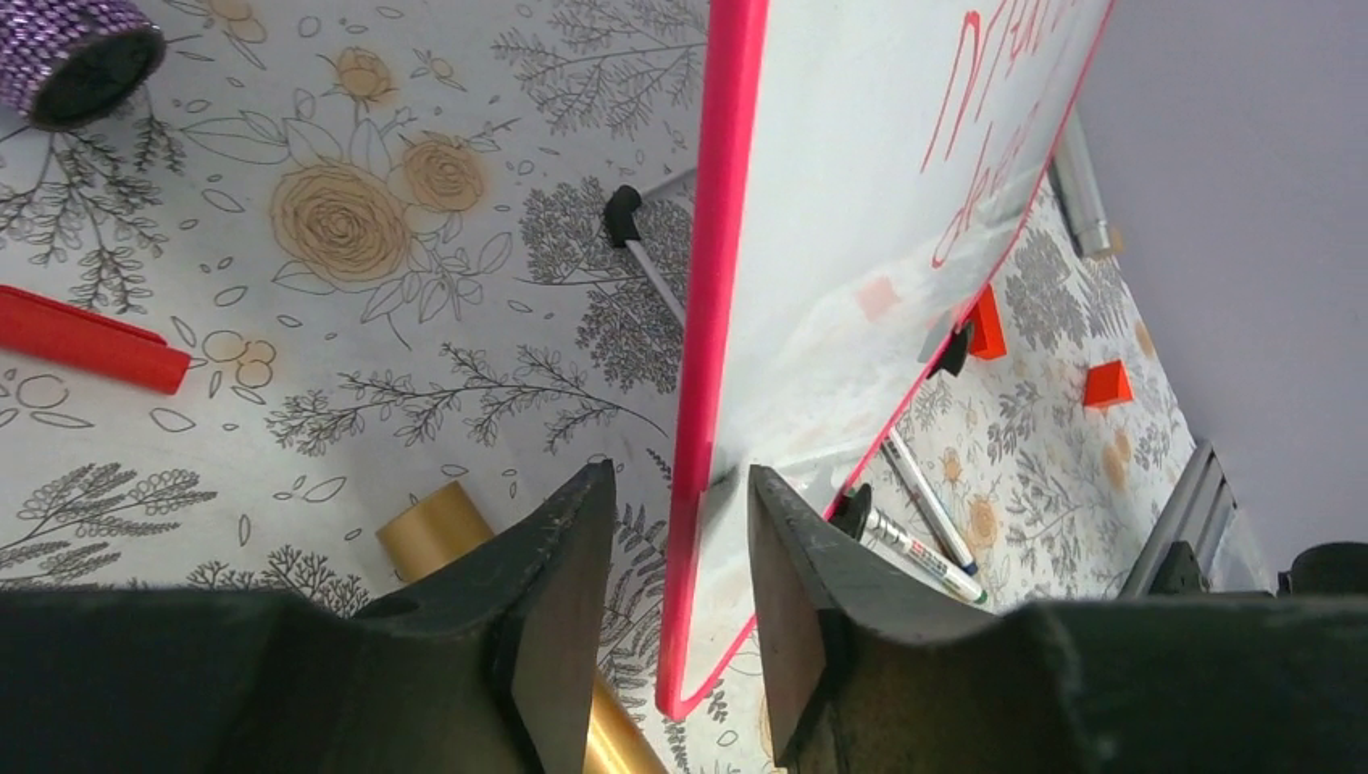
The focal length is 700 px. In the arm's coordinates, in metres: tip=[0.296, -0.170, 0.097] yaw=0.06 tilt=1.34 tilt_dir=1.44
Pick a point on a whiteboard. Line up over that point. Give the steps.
Whiteboard: pixel (886, 104)
Going straight down, the gripper lands at: (677, 481)
Gap right in the picture ≈ 0.005 m
Gap up in the picture ≈ 0.063 m
Picture right, in the arm's axes = (cos(yaw), sin(yaw)) = (cos(0.06), sin(0.06)) = (0.998, 0.060)
Picture up, in the arm's axes = (-sin(yaw), cos(yaw)) = (-0.060, 0.998)
Move = gap right * picture right + gap up * picture up = 0.005 * (0.998, 0.060) + 0.063 * (-0.060, 0.998) = (0.001, 0.063) m
Goal = tip + move = (0.296, -0.170) + (0.001, 0.063) = (0.297, -0.107) m
Distance to move = sqrt(0.001^2 + 0.063^2) = 0.063 m
Lined up before the move (within 0.02 m)? 0.063 >= 0.02, so no
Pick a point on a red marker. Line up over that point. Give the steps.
Red marker: pixel (54, 331)
Going straight down, the gripper lands at: (677, 481)
Gap right in the picture ≈ -0.115 m
Gap up in the picture ≈ 0.032 m
Picture right, in the arm's axes = (cos(yaw), sin(yaw)) = (cos(0.06), sin(0.06)) = (0.998, 0.060)
Picture up, in the arm's axes = (-sin(yaw), cos(yaw)) = (-0.060, 0.998)
Move = gap right * picture right + gap up * picture up = -0.115 * (0.998, 0.060) + 0.032 * (-0.060, 0.998) = (-0.117, 0.025) m
Goal = tip + move = (0.296, -0.170) + (-0.117, 0.025) = (0.179, -0.145) m
Distance to move = sqrt((-0.117)^2 + 0.025^2) = 0.120 m
Lined up before the move (within 0.02 m)? 0.120 >= 0.02, so no
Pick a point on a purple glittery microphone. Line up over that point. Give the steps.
Purple glittery microphone: pixel (83, 47)
Going straight down, the gripper lands at: (677, 481)
Gap right in the picture ≈ -0.124 m
Gap up in the picture ≈ 0.087 m
Picture right, in the arm's axes = (cos(yaw), sin(yaw)) = (cos(0.06), sin(0.06)) = (0.998, 0.060)
Picture up, in the arm's axes = (-sin(yaw), cos(yaw)) = (-0.060, 0.998)
Move = gap right * picture right + gap up * picture up = -0.124 * (0.998, 0.060) + 0.087 * (-0.060, 0.998) = (-0.129, 0.079) m
Goal = tip + move = (0.296, -0.170) + (-0.129, 0.079) = (0.167, -0.091) m
Distance to move = sqrt((-0.129)^2 + 0.079^2) = 0.151 m
Lined up before the move (within 0.02 m)? 0.151 >= 0.02, so no
